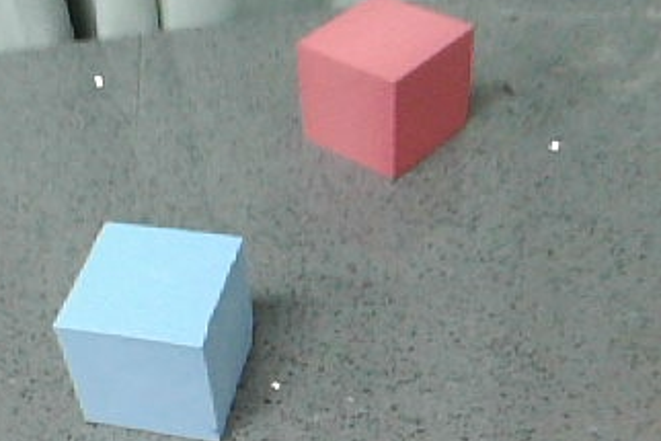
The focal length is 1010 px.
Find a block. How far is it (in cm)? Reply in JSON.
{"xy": [389, 68], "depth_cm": 47.5}
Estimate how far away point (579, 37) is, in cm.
57.5
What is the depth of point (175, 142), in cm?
55.5
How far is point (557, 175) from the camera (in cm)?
49.5
